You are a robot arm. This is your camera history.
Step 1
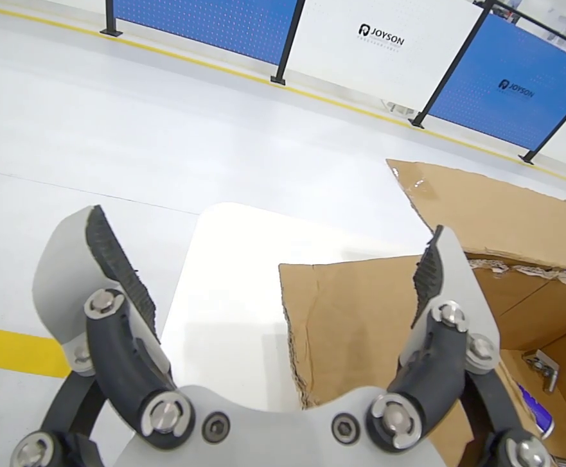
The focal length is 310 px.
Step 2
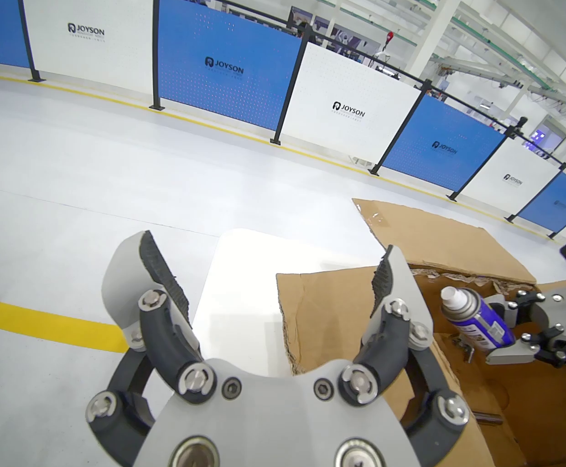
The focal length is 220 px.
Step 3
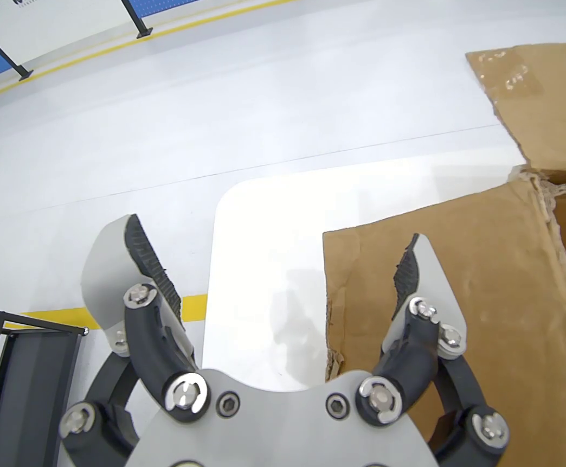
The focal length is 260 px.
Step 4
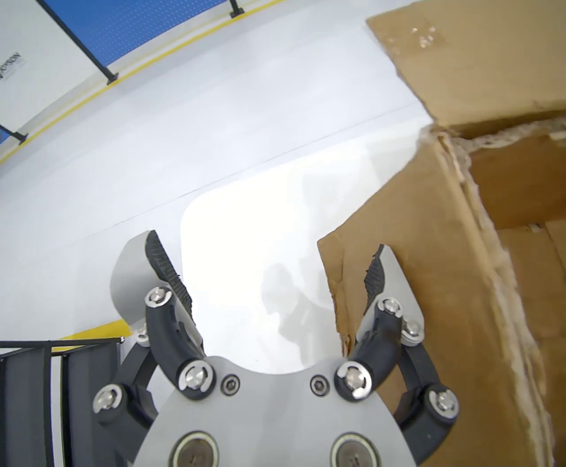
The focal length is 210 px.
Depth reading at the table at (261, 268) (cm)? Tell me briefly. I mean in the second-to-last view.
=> 29 centimeters from the camera.
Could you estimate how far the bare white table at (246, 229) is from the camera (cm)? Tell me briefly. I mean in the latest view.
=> I'd estimate 28 centimeters.
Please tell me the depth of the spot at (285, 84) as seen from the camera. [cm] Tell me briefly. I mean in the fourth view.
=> Close to 133 centimeters.
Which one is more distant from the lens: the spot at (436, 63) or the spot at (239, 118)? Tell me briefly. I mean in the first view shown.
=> The spot at (436, 63) is the more distant one.
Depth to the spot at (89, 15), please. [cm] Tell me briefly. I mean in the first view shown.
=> 234 centimeters from the camera.
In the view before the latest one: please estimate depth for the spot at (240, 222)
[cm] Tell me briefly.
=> About 33 centimeters from the camera.
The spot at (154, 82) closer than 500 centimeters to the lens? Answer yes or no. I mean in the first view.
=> Yes.
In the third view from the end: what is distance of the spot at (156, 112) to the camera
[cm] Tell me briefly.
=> I'd estimate 240 centimeters.
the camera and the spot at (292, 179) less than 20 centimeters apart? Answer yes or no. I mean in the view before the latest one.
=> No.
